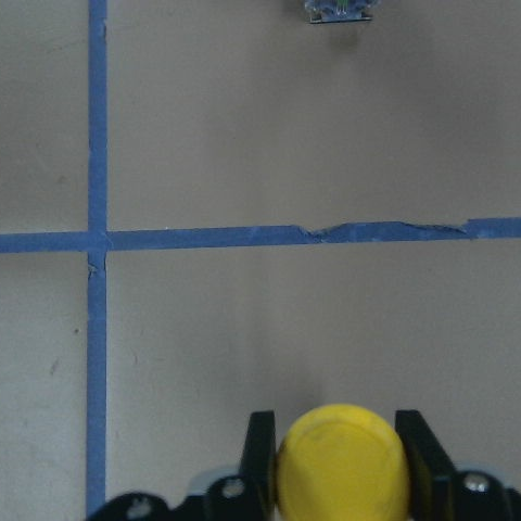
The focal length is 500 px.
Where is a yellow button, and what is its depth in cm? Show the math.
Position in the image: (341, 458)
Opposite edges: (278, 462), (406, 462)
Apparent size = 406 - 278 = 128 px
Actual size ≈ 3.5 cm
Depth = focal length × actual size / apparent size = 500 × 3.5 / 128 = 13.7 cm
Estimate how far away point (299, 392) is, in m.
0.246
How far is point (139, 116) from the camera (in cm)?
26.1
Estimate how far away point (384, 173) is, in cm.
25.1
